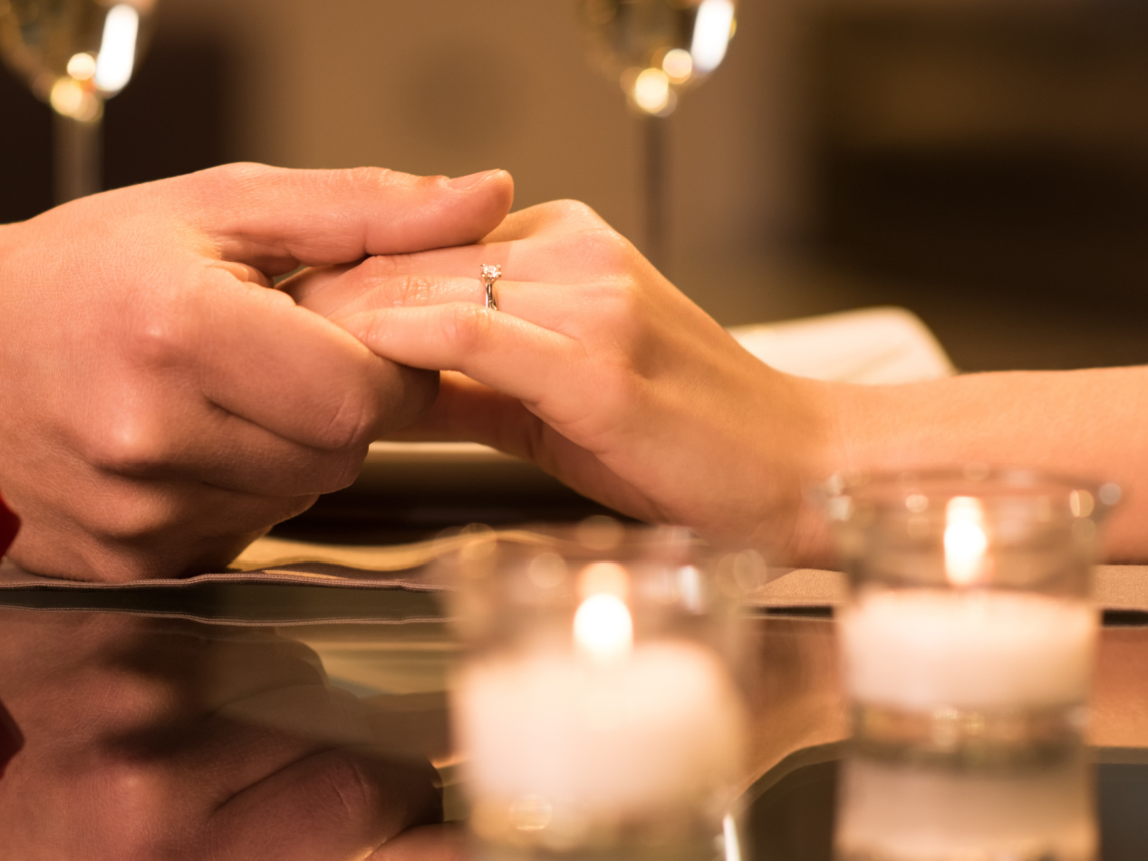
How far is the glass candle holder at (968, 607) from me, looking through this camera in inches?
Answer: 22.5 inches
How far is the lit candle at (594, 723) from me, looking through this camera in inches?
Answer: 20.6 inches
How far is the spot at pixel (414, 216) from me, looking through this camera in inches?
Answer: 30.0 inches
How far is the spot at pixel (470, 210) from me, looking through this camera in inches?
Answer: 30.1 inches
